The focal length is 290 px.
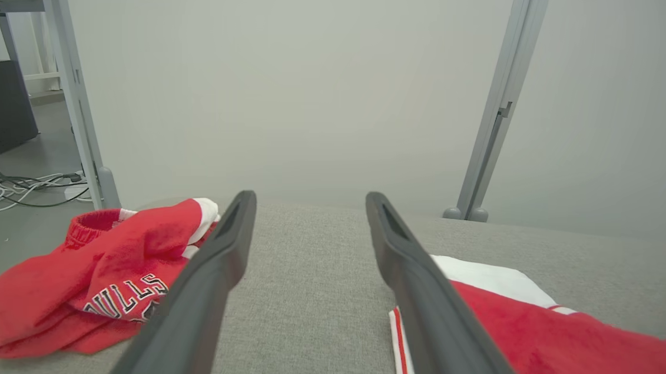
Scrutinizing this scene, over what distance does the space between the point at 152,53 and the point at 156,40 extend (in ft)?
0.111

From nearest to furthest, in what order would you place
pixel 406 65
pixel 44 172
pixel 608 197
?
pixel 406 65, pixel 608 197, pixel 44 172

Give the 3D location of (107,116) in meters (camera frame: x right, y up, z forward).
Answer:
(-0.588, 0.185, 0.711)

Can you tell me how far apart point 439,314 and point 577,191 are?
83.0cm

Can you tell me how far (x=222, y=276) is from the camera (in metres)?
0.073

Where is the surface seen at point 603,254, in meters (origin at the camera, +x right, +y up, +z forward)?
(0.342, -0.086, 0.366)

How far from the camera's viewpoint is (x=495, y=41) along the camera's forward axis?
0.566 meters

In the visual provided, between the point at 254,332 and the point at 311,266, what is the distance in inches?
3.61

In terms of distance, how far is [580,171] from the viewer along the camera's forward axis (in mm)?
663

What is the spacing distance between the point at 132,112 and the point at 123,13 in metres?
0.227

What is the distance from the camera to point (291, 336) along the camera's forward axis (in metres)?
0.227

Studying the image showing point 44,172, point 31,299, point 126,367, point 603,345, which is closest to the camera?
point 126,367

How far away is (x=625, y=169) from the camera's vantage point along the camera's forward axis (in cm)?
64.8

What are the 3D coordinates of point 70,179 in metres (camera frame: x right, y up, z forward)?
(-1.121, 0.033, 1.155)

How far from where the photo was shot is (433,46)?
578 millimetres

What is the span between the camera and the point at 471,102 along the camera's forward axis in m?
0.616

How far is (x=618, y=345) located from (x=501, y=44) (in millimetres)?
556

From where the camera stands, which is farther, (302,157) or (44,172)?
(44,172)

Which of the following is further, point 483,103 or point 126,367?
point 483,103

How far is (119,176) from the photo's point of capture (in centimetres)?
78.7

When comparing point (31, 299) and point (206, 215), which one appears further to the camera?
point (206, 215)

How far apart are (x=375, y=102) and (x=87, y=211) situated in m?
1.085

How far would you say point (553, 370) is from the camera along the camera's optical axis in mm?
187
